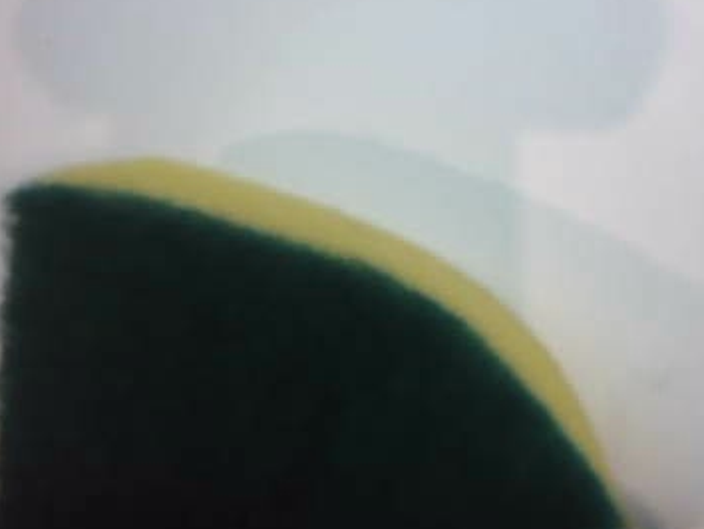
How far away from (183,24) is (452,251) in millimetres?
50

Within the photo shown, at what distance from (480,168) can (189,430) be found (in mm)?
45

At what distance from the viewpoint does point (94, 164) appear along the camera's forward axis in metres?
0.132

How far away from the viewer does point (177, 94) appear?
0.126m

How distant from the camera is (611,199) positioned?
101mm

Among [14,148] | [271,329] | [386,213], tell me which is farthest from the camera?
[14,148]

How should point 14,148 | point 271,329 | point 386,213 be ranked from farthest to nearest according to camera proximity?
point 14,148, point 386,213, point 271,329

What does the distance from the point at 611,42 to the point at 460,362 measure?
0.043 meters

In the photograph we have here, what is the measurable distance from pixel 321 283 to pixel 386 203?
0.092 feet

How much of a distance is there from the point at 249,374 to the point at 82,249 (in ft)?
0.072

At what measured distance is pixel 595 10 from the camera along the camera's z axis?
10.1 cm

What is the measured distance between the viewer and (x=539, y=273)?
0.104 m

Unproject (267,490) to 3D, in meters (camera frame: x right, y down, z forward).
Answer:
(-0.008, 0.021, 0.087)

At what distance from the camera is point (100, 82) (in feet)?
0.430

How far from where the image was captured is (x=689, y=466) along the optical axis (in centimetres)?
9.8

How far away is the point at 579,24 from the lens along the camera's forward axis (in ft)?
0.333

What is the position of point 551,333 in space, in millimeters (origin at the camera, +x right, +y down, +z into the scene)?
(23, 8, 104)

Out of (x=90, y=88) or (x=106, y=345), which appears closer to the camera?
(x=106, y=345)

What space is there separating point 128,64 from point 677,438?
87 mm

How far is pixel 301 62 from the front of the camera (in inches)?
4.62

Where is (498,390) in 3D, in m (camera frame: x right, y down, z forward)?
(0.013, 0.011, 0.081)

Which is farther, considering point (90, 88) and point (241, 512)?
point (90, 88)

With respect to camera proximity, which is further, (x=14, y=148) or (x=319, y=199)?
(x=14, y=148)
